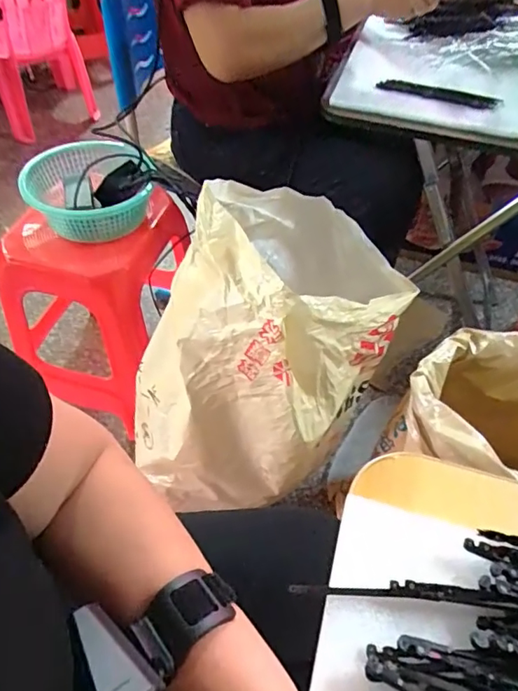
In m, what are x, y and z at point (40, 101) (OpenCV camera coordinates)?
(-1.030, -1.146, 2.355)

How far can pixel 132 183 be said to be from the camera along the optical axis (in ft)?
3.143

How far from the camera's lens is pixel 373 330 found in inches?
29.27

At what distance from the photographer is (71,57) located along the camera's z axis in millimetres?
2214

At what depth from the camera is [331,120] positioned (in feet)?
2.604

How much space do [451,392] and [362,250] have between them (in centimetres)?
31.7

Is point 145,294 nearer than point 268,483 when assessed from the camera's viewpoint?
No

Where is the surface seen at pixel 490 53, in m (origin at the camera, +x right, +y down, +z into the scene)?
(0.430, -0.542, 0.930)

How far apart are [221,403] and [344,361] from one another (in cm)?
19.6

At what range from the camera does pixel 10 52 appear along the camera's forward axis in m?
2.215

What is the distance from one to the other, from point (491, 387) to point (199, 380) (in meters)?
0.459

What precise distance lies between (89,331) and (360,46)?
0.982m

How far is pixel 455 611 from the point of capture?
1.000 feet

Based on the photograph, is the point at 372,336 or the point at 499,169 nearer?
the point at 372,336

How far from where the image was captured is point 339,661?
0.288 meters

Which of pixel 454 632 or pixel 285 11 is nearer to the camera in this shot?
pixel 454 632

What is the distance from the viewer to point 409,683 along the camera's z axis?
0.267m

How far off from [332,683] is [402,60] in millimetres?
996

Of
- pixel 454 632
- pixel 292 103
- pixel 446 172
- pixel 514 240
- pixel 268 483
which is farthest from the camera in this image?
pixel 514 240

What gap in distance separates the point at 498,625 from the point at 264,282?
1.385 ft

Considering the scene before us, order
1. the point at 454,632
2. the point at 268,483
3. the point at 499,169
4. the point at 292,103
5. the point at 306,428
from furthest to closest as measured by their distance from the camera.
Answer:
the point at 499,169
the point at 292,103
the point at 268,483
the point at 306,428
the point at 454,632

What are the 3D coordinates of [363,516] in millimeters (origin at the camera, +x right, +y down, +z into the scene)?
(72, 117, 342)

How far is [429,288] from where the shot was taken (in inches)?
63.50
